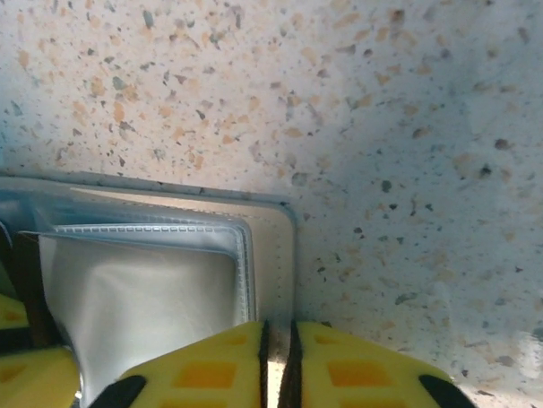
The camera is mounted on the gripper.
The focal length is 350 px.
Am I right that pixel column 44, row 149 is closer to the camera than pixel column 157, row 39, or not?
No
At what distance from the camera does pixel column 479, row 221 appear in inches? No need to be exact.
3
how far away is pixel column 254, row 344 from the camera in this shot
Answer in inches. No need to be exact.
3
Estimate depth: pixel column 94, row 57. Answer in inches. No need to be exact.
3
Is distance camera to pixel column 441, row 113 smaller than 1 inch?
No
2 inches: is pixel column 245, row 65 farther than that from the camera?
Yes
